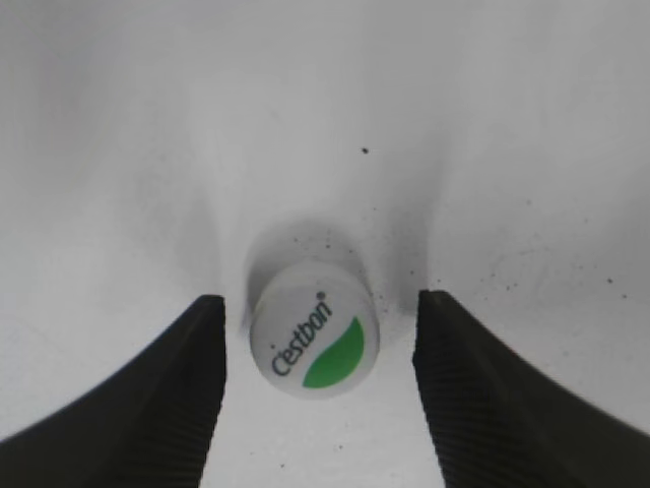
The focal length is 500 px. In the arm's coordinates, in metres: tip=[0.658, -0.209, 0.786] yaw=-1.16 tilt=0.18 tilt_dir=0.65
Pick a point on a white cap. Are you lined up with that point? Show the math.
White cap: pixel (316, 341)
Where the gripper would land: (322, 330)
Offset right in the picture ≈ -0.001 m
Offset up in the picture ≈ 0.002 m
Picture right, in the arm's axes = (cos(yaw), sin(yaw)) = (cos(-1.16), sin(-1.16)) = (0.399, -0.917)
Picture up, in the arm's axes = (-sin(yaw), cos(yaw)) = (0.917, 0.399)
Move = offset right * picture right + offset up * picture up = -0.001 * (0.399, -0.917) + 0.002 * (0.917, 0.399) = (0.001, 0.002) m
Target = tip + move = (0.658, -0.209) + (0.001, 0.002) = (0.659, -0.207) m
Distance to move = sqrt(0.001^2 + 0.002^2) = 0.002 m
Lined up (within 0.02 m)? 0.002 < 0.02, so yes
